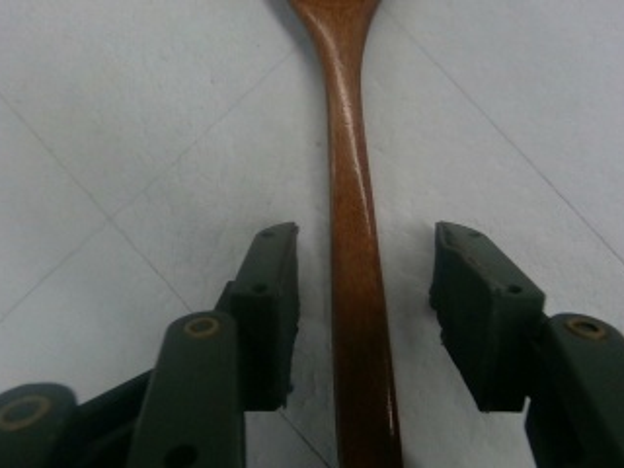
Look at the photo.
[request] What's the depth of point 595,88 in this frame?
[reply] 109mm
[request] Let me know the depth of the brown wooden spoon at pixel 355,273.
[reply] 98mm
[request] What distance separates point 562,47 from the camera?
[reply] 109mm
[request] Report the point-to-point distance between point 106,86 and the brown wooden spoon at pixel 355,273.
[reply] 84mm
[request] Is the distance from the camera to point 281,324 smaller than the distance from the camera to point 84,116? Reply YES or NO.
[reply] YES
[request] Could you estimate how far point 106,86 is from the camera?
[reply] 116mm
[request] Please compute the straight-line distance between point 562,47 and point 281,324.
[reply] 103mm
